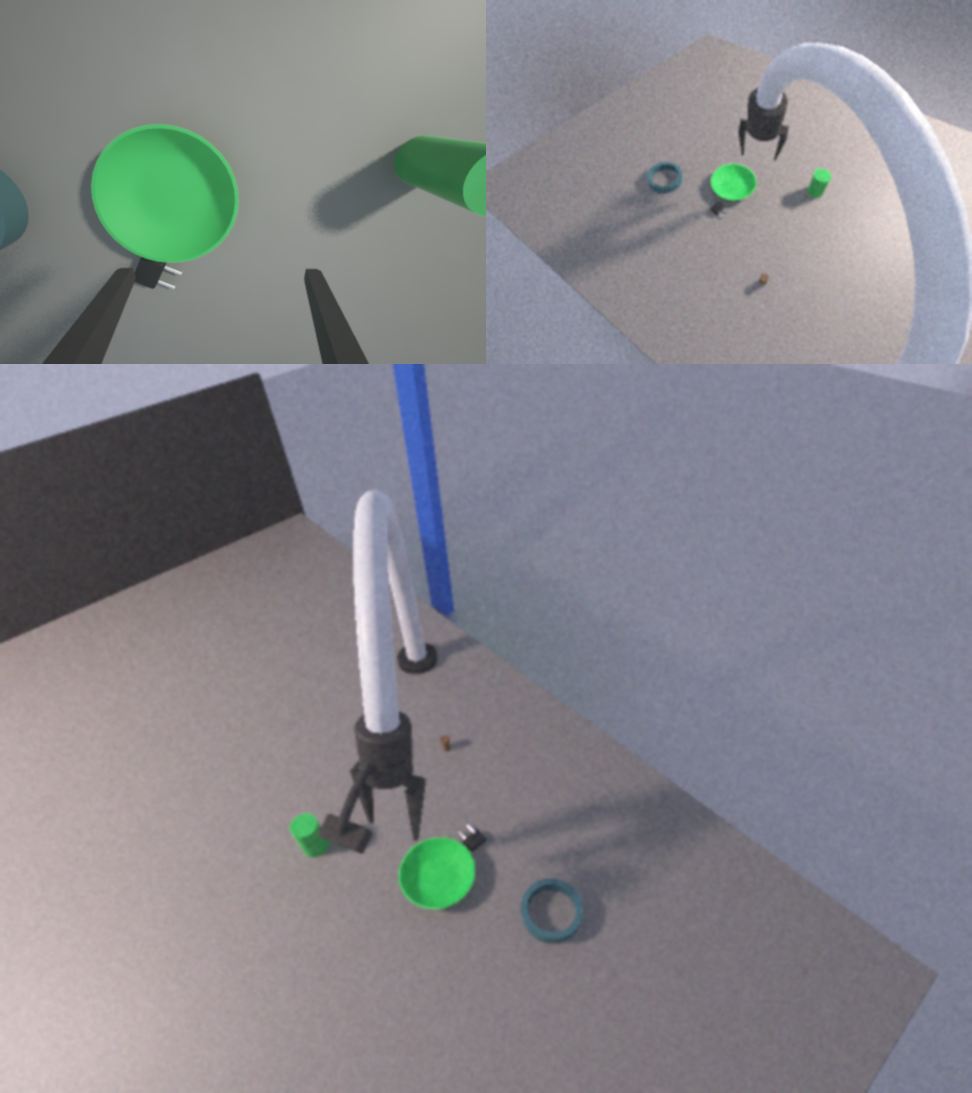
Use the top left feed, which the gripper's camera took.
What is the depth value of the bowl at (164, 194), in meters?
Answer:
0.223 meters
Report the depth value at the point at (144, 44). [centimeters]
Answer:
19.2 centimeters
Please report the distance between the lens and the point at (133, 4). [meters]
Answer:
0.184 meters
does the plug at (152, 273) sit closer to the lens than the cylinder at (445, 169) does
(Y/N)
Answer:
N
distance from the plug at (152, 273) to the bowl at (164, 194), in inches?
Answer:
3.2 inches
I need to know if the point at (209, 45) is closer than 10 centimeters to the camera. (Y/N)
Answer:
N
